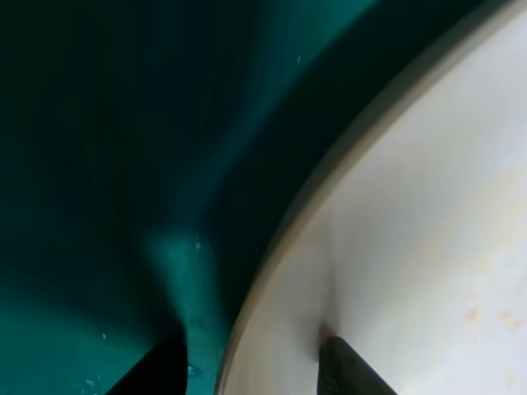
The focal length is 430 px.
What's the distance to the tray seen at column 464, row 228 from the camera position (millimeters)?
85 millimetres

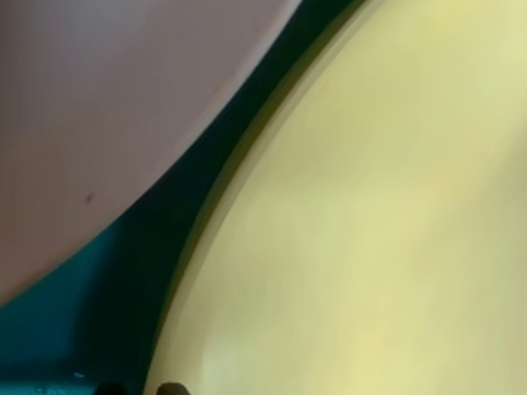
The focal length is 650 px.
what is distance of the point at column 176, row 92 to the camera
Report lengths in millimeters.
70 millimetres

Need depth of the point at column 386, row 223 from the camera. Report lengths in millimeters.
109 millimetres

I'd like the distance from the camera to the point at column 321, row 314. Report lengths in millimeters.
109 millimetres

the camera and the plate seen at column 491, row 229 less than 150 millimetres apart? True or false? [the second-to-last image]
True

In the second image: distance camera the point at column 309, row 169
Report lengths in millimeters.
99 millimetres

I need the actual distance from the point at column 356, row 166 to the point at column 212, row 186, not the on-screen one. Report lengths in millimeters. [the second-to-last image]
25 millimetres

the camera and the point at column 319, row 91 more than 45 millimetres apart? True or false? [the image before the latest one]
True

